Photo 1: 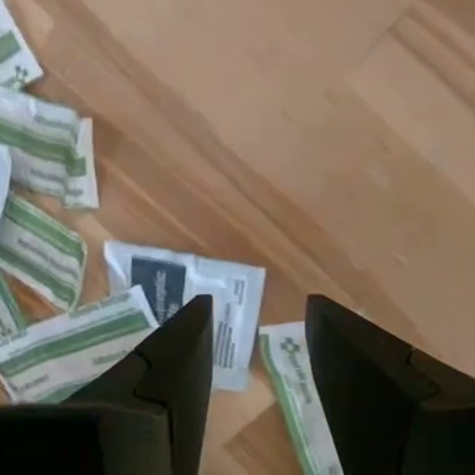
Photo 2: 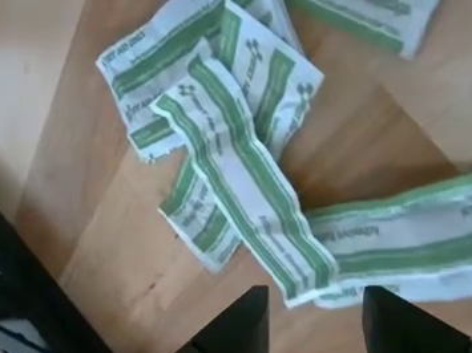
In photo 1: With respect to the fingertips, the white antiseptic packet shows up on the left side of the frame.
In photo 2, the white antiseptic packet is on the right.
